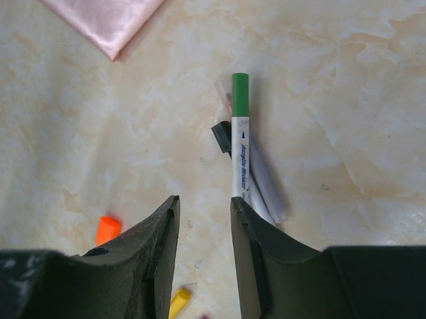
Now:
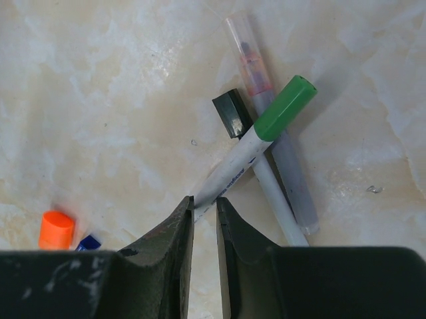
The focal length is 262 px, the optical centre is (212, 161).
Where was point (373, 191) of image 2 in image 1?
[325, 189]
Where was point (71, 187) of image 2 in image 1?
[120, 197]
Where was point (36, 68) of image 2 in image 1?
[107, 116]
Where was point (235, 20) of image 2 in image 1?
[225, 80]
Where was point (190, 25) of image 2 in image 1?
[199, 84]
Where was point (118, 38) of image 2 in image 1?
[156, 94]
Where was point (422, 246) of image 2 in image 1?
[367, 232]
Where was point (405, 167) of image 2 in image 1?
[343, 169]
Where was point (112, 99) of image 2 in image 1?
[151, 133]
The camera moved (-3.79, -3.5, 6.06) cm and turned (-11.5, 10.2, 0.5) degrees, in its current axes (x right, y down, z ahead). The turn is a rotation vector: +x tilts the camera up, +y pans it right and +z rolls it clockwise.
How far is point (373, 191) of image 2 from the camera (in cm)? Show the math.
Same point in image 1: (325, 189)
Lens distortion: small
Corrected for the turn = (325, 189) rotated by (11.5, -10.2, -0.5) degrees = (273, 135)
Parallax in x = 273 - 373 = -100 px
Pixels from centre = 273 - 212 = 61 px
Depth = (focal length * move right - pixels from centre * move ahead) / parallax = (262 * (-3.79) - 61 * 6.06) / (-100) = (-992.98 - 369.66) / (-100) = -1362.64 / (-100) = 13.6 cm
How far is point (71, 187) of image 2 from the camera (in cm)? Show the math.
Same point in image 1: (120, 197)
Lens distortion: small
Corrected for the turn = (120, 197) rotated by (11.5, -10.2, -0.5) degrees = (65, 146)
Parallax in y = 146 - 187 = -41 px
Pixels from centre = 146 - 161 = -15 px
Depth = (focal length * move down - pixels from centre * move ahead) / parallax = (262 * (-3.5) - (-15) * 6.06) / (-41) = (-917 - (-90.9)) / (-41) = -826.1 / (-41) = 20.1 cm
